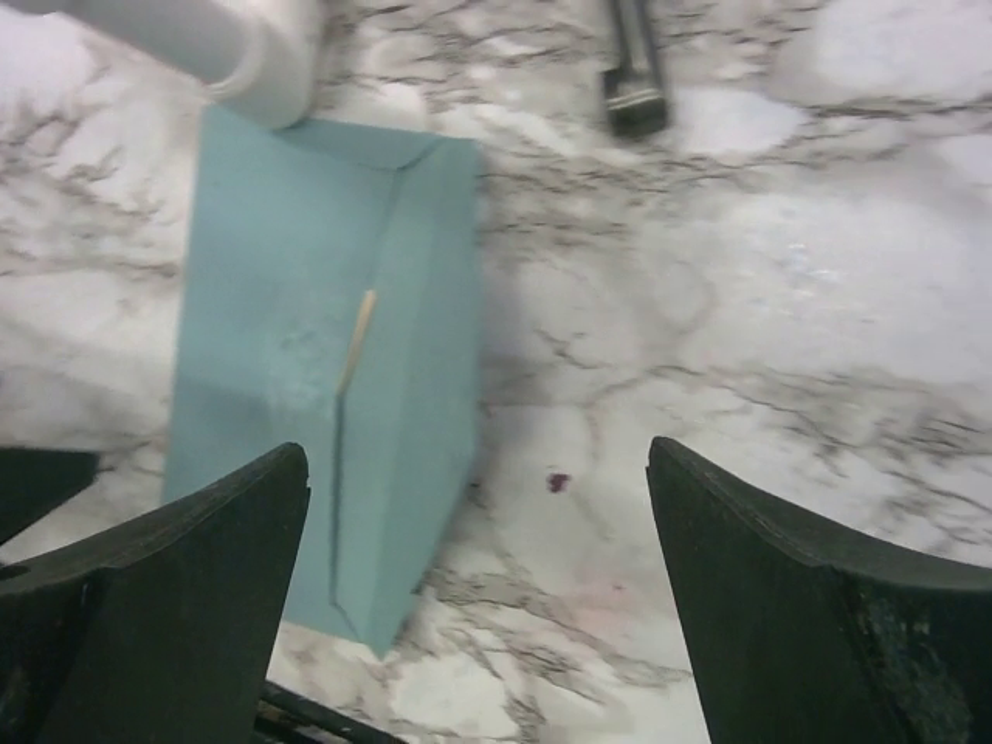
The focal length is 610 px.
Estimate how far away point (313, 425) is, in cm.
26.6
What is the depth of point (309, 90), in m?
0.235
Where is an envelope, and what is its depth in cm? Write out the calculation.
Pixel: (332, 324)
Edge pixels: (305, 626), (353, 126)
Size in pixels = √((353 − 305)² + (626 − 126)²) = 502 px
Physical size ≈ 22.1 cm
Distance = focal length × physical size / size in pixels = 610 × 22.1 / 502 = 26.9 cm
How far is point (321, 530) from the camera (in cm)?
27.0
